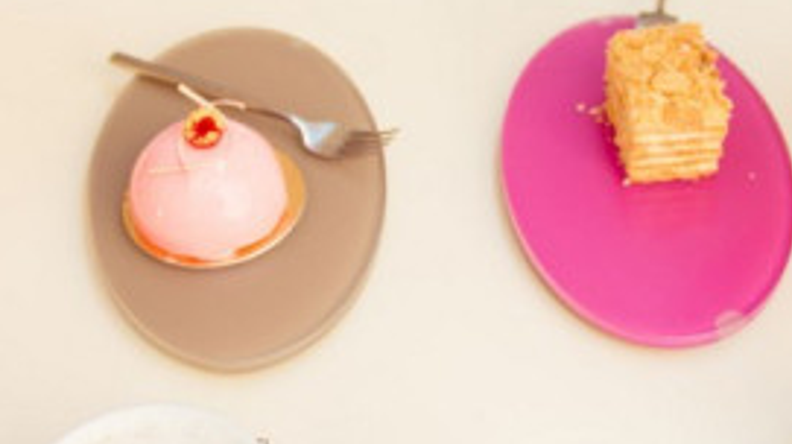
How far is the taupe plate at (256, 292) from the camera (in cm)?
101.8
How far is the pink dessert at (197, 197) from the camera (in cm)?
99.6
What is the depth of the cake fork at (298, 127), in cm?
108.5
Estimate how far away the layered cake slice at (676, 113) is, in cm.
106.3
